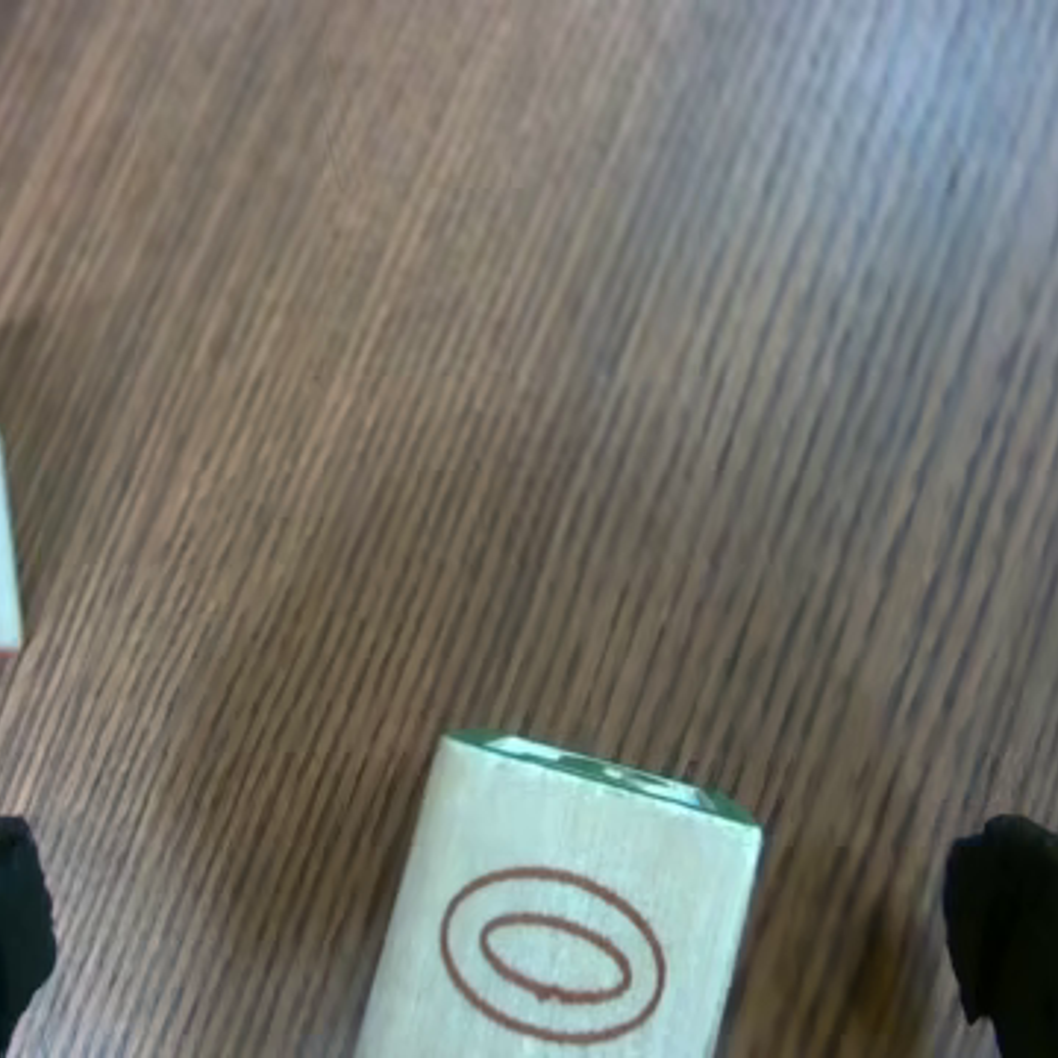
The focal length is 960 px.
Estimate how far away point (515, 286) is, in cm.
12.8
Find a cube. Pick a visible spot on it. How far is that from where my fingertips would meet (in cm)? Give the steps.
Where the fingertips would meet: pixel (504, 868), depth ≈ 9.5 cm
Cube: pixel (574, 897), depth ≈ 8.6 cm
Forward = object depth - fingertip depth = 8.6 - 9.5 = -0.9 cm
Right of the fingertips ≈ 0.6 cm
Down from the fingertips ≈ -0.1 cm
Distance = sqrt(forward^2 + right^2 + down^2) = sqrt((-0.9)^2 + 0.6^2 + (-0.1)^2) = 1.1 cm
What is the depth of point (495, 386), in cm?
12.6
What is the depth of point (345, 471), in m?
0.126
